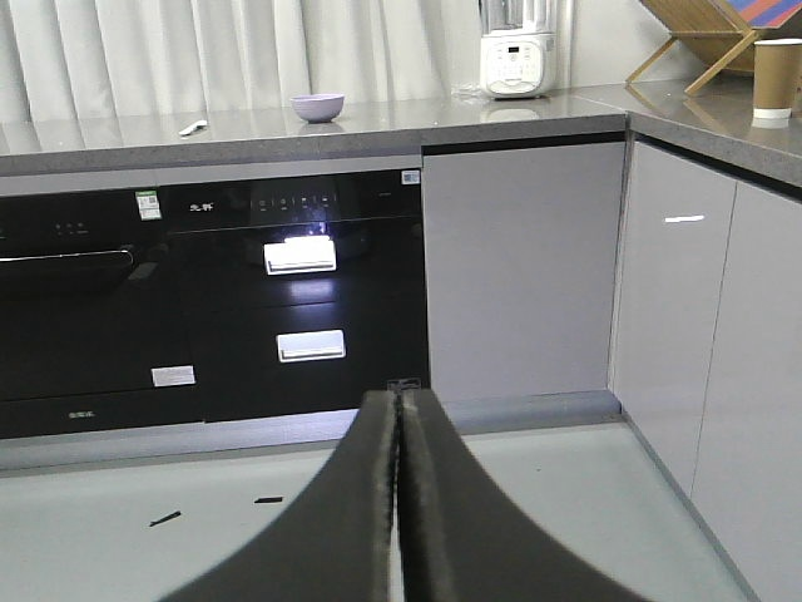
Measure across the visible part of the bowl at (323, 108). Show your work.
Physical size ≈ 11.2 cm
Endpoints: (293, 108), (341, 108)
Size in pixels = 341 - 293 = 48 px
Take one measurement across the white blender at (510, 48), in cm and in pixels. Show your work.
Physical size ≈ 19.4 cm
Endpoints: (481, 48), (555, 48)
Size in pixels = 555 - 481 = 74 px
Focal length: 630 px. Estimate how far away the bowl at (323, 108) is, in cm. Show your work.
Distance from the camera = focal length × physical size / size in pixels = 630 × 11.2 / 48 = 147.0 cm
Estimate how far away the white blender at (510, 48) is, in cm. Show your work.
Distance from the camera = focal length × physical size / size in pixels = 630 × 19.4 / 74 = 165.2 cm
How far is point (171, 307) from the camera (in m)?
1.503
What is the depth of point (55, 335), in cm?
150.9
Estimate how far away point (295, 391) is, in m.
1.620
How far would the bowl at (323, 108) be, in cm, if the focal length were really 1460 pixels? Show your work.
Distance from the camera = focal length × physical size / size in pixels = 1460 × 11.2 / 48 = 340.7 cm
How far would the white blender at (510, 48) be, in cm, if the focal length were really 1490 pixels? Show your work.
Distance from the camera = focal length × physical size / size in pixels = 1490 × 19.4 / 74 = 390.6 cm
